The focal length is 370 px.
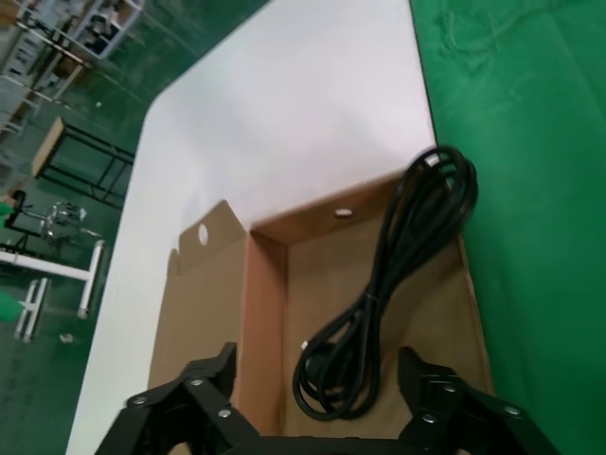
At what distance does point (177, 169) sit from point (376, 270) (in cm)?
40.4

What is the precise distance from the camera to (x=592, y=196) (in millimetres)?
234

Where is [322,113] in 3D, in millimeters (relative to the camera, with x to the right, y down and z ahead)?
(24, -123, 408)

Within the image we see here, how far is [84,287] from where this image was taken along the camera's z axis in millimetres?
2525

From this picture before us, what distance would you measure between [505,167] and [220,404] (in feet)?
0.85

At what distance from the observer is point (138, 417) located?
98 millimetres

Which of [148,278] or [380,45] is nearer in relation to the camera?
[380,45]

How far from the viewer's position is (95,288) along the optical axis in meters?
2.47

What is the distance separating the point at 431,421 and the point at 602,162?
230 mm

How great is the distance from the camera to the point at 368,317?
9.90 inches

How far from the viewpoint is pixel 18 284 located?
307.8 cm

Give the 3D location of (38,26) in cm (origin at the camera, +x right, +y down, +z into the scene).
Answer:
(-255.3, -193.9, 358.0)

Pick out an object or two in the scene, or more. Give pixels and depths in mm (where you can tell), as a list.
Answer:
- cable (398, 266)
- box floor (322, 285): 329 mm

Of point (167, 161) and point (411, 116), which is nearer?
point (411, 116)

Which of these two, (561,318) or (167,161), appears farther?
(167,161)

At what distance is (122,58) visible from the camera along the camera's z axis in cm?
374.7

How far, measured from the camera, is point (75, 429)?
480mm

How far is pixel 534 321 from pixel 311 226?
18.2cm
